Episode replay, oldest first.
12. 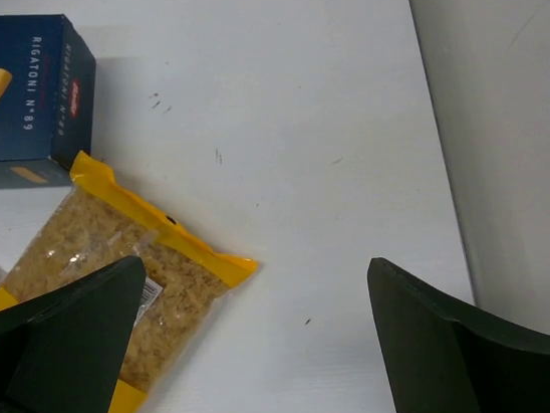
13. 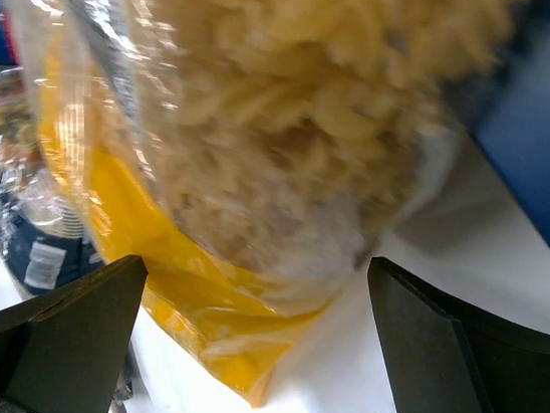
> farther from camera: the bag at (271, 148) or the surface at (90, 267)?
surface at (90, 267)
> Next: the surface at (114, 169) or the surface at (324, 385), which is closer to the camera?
surface at (114, 169)
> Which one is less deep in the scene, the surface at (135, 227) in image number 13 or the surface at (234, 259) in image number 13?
surface at (234, 259) in image number 13
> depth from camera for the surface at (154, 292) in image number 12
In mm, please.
309
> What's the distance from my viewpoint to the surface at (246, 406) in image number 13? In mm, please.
226
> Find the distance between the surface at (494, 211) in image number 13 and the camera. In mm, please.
139
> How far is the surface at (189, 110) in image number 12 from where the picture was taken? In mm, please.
408
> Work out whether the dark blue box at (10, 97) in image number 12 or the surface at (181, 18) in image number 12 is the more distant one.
surface at (181, 18) in image number 12
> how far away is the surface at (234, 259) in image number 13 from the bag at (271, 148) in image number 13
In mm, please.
42
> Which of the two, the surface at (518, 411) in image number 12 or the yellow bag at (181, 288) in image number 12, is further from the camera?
yellow bag at (181, 288) in image number 12
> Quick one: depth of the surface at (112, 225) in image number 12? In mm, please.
326
